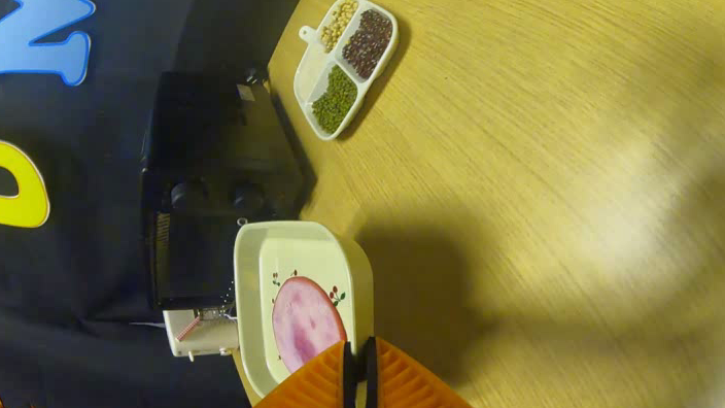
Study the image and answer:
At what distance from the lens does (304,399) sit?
0.294 feet

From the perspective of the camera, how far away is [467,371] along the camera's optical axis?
19.6cm

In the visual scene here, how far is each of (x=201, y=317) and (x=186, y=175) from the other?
44.0 centimetres

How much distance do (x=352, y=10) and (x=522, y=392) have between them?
15.73 inches

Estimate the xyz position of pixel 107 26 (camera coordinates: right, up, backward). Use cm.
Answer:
(-40.4, 32.6, -33.0)

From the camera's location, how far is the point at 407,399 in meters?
0.089

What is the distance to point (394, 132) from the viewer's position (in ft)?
0.877

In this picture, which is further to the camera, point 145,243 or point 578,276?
point 145,243

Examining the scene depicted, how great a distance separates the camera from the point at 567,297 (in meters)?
0.148

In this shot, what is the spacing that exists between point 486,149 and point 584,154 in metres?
0.066

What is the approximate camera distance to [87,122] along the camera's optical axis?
1.440 feet

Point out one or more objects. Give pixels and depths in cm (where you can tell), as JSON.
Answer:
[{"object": "black electric oven", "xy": [217, 179], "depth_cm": 30.5}, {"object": "desk", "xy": [598, 138], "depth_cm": 13.7}, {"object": "white square plate", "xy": [301, 251]}]

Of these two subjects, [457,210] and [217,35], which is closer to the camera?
[457,210]

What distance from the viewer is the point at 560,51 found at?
5.83 inches

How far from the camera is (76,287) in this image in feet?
2.100

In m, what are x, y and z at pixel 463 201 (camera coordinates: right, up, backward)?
(0.067, 0.002, -0.212)

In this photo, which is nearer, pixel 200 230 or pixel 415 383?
pixel 415 383

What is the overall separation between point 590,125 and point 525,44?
7.3cm
